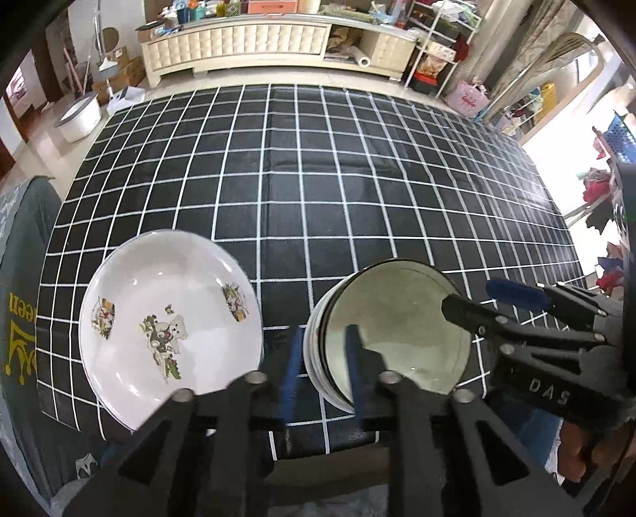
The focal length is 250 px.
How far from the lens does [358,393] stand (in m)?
0.075

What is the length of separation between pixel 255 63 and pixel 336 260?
1.620 m

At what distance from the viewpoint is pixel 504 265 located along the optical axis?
12.61 inches

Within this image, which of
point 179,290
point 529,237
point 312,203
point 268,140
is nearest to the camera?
point 179,290

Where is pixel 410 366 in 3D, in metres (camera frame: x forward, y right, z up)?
(0.167, 0.068, -0.076)

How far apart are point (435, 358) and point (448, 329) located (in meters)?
0.024

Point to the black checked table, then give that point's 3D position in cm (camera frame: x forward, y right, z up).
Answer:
(318, 179), at (30.9, -0.4, 11.6)

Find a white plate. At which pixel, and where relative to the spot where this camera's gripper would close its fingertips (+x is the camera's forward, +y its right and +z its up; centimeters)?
(171, 330), offset (5.8, -13.8, -2.4)

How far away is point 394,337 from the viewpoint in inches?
6.89

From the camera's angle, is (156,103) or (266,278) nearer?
(266,278)

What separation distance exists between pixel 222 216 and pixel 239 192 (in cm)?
3.9

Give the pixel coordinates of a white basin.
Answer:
(80, 117)

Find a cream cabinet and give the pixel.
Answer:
[239, 44]

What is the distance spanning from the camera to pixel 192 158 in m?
0.291

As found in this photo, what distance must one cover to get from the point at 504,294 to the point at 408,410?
153mm

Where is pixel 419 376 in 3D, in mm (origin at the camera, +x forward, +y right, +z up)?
(159, 73, -82)

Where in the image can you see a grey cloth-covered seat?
[20,318]

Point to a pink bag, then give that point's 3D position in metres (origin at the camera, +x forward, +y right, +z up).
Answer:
(469,100), at (1.282, 1.136, 1.286)

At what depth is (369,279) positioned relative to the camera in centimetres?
16.7

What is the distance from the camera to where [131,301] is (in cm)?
18.4

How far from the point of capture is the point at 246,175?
0.292 meters

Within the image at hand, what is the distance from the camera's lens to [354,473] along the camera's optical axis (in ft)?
0.606
